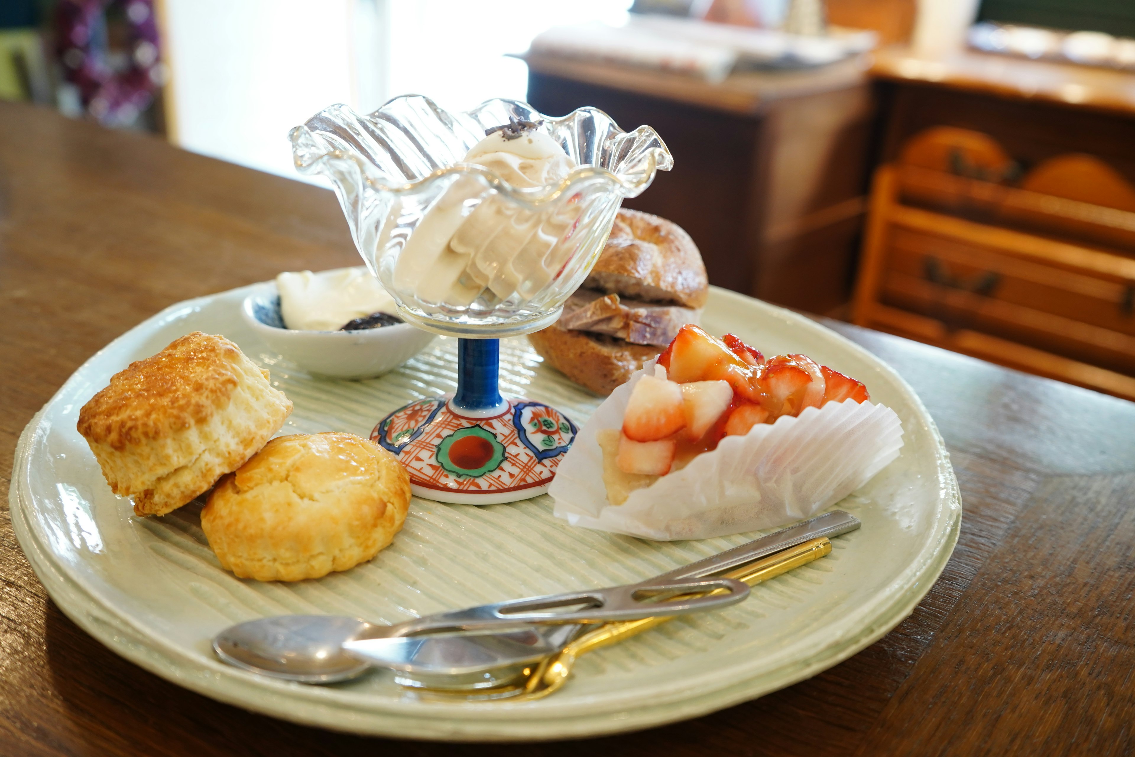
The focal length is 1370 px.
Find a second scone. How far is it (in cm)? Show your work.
Pixel: (308, 506)
Endpoints: (205, 536), (408, 479)
Apparent size = sqrt((408 - 205)**2 + (536 - 479)**2) = 211 px
Actual size ~ 5.6 cm
Depth = focal length * actual size / apparent size = 1370 * 5.6 / 211 = 36.4 cm
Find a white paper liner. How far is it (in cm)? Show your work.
Pixel: (732, 473)
Endpoints: (555, 497), (899, 446)
Apparent size = sqrt((899 - 555)**2 + (497 - 446)**2) = 348 px
Actual size ~ 10.1 cm
Depth = focal length * actual size / apparent size = 1370 * 10.1 / 348 = 39.8 cm
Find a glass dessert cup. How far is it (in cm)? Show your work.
Pixel: (475, 266)
Endpoints: (464, 112), (488, 501)
Apparent size = sqrt((488 - 464)**2 + (501 - 112)**2) = 390 px
Actual size ~ 11.6 cm
Depth = focal length * actual size / apparent size = 1370 * 11.6 / 390 = 40.7 cm
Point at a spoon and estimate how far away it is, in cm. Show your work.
Pixel: (454, 651)
Endpoints: (227, 661), (858, 525)
Apparent size = sqrt((858 - 227)**2 + (661 - 525)**2) = 645 px
Actual size ~ 15.6 cm
Depth = focal length * actual size / apparent size = 1370 * 15.6 / 645 = 33.1 cm
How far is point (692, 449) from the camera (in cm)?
39.6
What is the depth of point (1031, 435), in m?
0.490
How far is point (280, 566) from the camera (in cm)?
36.1
